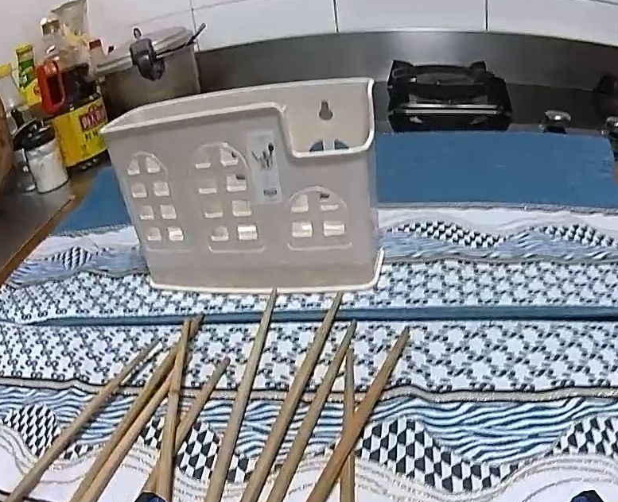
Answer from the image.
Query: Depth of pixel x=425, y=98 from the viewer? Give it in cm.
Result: Approximately 81.0 cm.
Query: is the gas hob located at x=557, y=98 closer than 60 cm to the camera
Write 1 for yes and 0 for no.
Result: 0
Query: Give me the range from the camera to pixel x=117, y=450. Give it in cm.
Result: Approximately 26.0 cm.
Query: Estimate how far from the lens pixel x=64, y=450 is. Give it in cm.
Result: Approximately 27.2 cm.
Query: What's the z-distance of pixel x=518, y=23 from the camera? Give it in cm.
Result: Approximately 95.5 cm.
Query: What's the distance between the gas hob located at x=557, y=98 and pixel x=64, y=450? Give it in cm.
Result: Approximately 100.4 cm.
